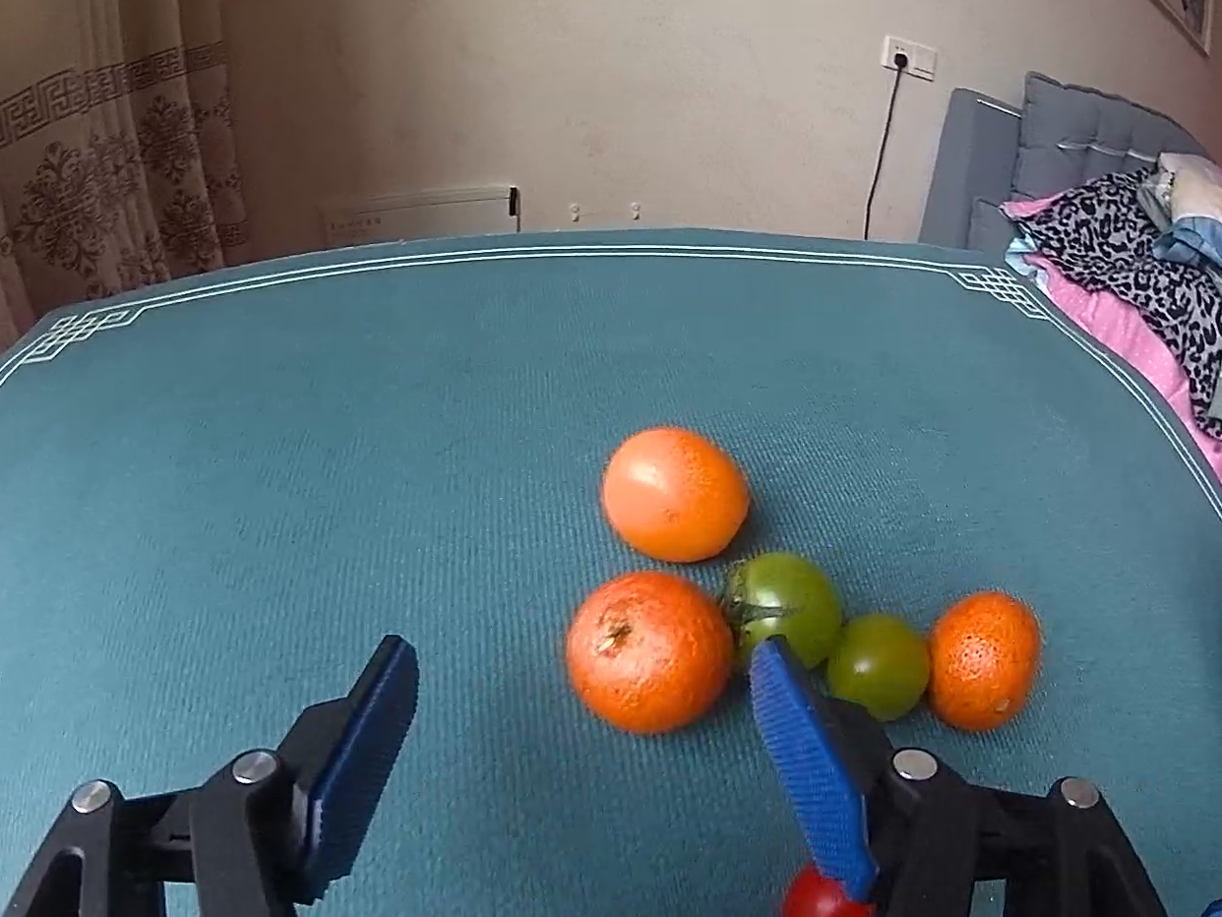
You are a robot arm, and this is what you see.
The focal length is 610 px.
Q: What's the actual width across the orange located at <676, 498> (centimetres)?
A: roughly 4.1 centimetres
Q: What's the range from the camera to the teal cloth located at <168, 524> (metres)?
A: roughly 0.174 metres
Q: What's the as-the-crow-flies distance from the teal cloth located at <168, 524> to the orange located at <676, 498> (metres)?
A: roughly 0.168 metres
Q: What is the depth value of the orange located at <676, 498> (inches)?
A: roughly 6.4 inches
